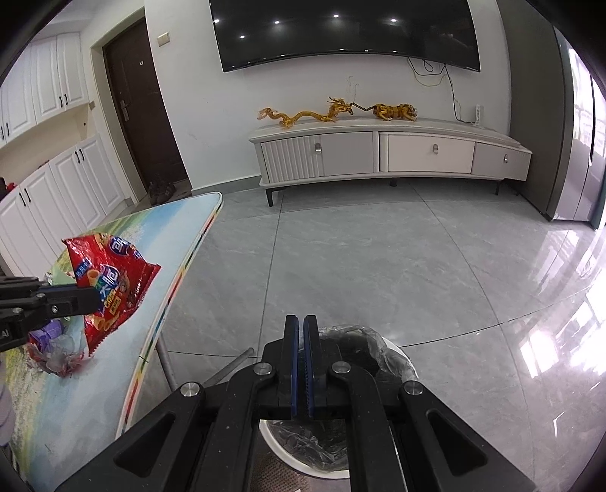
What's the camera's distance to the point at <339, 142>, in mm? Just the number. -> 1004
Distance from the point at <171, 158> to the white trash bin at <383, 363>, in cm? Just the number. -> 244.1
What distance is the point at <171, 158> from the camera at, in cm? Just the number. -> 190.0
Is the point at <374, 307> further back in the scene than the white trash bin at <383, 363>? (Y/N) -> Y.
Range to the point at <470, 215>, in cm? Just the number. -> 97.1
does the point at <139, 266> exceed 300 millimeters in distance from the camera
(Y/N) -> N.
